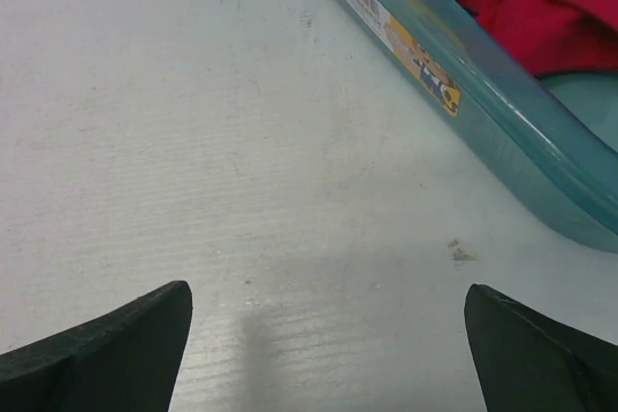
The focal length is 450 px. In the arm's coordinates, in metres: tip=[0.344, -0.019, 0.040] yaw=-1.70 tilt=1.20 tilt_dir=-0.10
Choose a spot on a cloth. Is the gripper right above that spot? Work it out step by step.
Cloth: pixel (563, 17)
Going straight down, the gripper lands at: (336, 313)
Offset right in the picture ≈ 0.093 m
Offset up in the picture ≈ 0.112 m
Picture right, in the arm's axes = (cos(yaw), sin(yaw)) = (cos(-1.70), sin(-1.70)) = (-0.129, -0.992)
Picture up, in the arm's axes = (-sin(yaw), cos(yaw)) = (0.992, -0.129)
Move = offset right · picture right + offset up · picture up = 0.093 · (-0.129, -0.992) + 0.112 · (0.992, -0.129) = (0.099, -0.107) m
Goal = tip + move = (0.344, -0.019) + (0.099, -0.107) = (0.443, -0.126) m
Length of the move = √(0.099² + (-0.107)²) = 0.146 m
Lined up (within 0.02 m)? 0.146 ≥ 0.02, so no
